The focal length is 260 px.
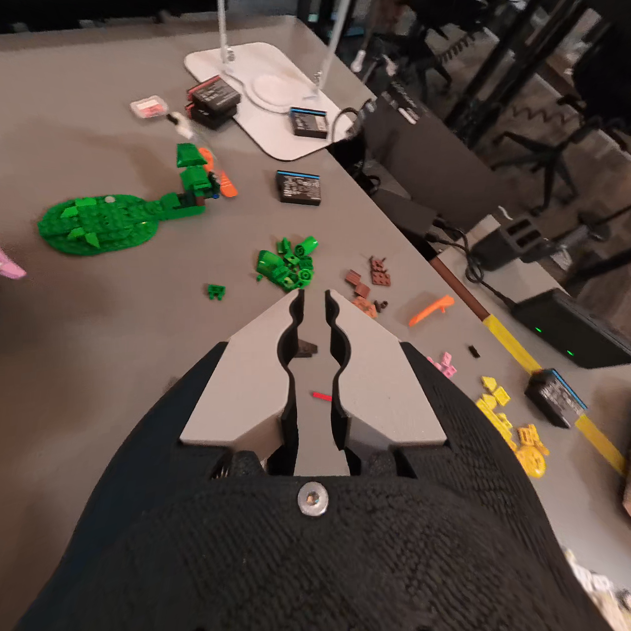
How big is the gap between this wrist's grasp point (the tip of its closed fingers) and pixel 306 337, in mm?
130

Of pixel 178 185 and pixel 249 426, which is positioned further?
pixel 178 185

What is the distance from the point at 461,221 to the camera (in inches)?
15.85

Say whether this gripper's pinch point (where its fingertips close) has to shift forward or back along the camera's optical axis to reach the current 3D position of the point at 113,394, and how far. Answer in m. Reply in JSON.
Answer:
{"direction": "forward", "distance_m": 0.064}

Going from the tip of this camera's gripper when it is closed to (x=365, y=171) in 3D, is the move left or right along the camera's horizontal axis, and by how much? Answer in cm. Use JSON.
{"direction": "right", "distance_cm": 8.2}

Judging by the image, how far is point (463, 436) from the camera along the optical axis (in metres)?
0.065

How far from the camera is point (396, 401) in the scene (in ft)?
0.242

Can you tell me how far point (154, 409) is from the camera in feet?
0.238

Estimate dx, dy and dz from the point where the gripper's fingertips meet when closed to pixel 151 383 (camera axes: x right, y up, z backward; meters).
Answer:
(-0.140, -0.072, -0.073)

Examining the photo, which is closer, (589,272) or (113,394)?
(113,394)

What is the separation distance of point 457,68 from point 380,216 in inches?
106.37

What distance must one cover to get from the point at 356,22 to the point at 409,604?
9.720ft

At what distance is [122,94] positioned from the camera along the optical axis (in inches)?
12.96

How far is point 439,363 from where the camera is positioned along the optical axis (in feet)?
0.998

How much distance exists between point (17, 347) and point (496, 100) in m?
1.977

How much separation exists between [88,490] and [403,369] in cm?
24.6

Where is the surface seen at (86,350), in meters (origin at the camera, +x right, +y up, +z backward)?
(-0.193, -0.029, -0.223)

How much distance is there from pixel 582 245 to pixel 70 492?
8.236 ft

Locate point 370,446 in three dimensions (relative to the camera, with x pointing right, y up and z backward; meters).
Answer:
(0.014, -0.033, -0.067)

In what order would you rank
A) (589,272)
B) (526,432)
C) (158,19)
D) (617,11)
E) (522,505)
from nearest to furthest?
1. (522,505)
2. (526,432)
3. (158,19)
4. (617,11)
5. (589,272)

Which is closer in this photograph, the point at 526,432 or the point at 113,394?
the point at 113,394

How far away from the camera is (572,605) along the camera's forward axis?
4.1 centimetres

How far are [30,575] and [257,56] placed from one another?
2.088ft

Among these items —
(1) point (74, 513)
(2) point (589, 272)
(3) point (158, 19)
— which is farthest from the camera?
(2) point (589, 272)

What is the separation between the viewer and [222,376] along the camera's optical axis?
3.21 inches

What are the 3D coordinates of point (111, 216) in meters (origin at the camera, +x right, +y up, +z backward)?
(-0.199, 0.097, -0.259)

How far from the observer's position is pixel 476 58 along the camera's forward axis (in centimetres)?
227.0
